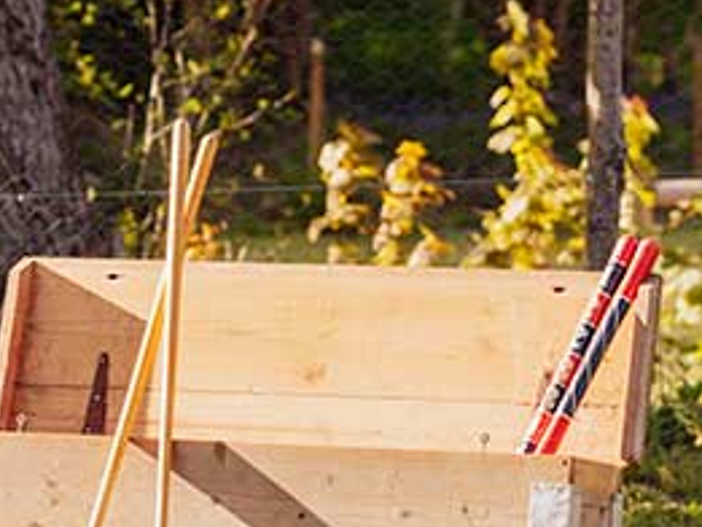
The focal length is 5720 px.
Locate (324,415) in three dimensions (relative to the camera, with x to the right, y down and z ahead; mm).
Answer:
(-60, 340, 12813)

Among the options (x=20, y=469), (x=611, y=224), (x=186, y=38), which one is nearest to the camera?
(x=20, y=469)

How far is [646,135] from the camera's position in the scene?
19.3 meters

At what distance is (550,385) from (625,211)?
22.6 feet

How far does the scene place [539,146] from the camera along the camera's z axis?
18662 millimetres

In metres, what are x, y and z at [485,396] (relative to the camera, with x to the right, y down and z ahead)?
(0.30, 0.29, 12.65)

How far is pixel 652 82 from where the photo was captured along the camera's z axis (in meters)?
38.3

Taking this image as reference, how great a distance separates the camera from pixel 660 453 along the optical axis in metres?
17.8

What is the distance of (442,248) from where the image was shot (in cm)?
1868

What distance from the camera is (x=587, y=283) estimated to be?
41.2ft

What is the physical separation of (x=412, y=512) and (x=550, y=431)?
51 cm

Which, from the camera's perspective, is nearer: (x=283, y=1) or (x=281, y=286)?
(x=281, y=286)

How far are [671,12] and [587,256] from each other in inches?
922

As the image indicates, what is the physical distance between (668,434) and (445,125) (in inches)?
531

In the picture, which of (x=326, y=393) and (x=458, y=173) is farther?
(x=458, y=173)

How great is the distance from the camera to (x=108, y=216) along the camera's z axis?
19.0 meters

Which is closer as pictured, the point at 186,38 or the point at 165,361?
the point at 165,361

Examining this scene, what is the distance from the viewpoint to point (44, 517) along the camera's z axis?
39.2ft

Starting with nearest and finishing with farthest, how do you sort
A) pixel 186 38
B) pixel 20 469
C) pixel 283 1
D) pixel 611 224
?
pixel 20 469
pixel 611 224
pixel 186 38
pixel 283 1

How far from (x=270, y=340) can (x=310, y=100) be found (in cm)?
1893

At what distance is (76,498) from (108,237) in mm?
6774

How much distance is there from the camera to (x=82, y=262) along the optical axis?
43.0ft

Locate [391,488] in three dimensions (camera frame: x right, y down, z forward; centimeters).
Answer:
(8, 46, 1161)
